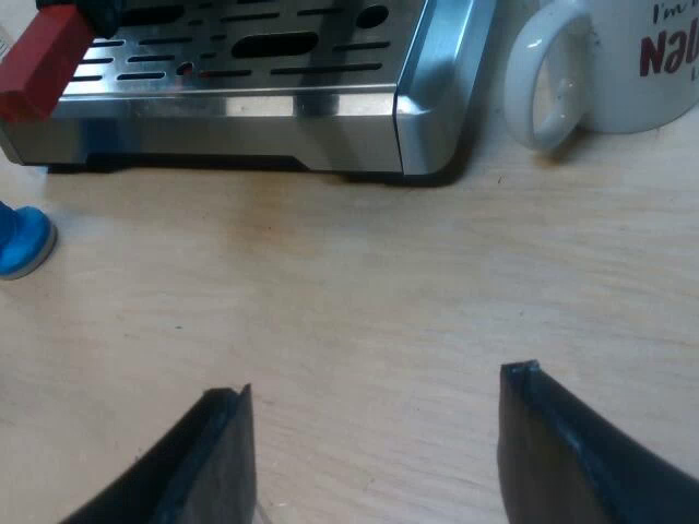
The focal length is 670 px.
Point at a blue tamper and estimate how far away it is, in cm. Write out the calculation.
Location: (27, 231)
Edge pixels: (28, 207), (28, 273)
Span in the image = 273 - 207 = 66 px
Physical span ≈ 4.3 cm
Distance from the camera = focal length × physical span / span in the image = 670 × 4.3 / 66 = 43.7 cm
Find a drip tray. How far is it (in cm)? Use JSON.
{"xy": [347, 86], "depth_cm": 34.7}
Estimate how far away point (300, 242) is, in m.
0.378
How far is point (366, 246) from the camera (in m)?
0.363
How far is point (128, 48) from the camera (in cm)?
43.3
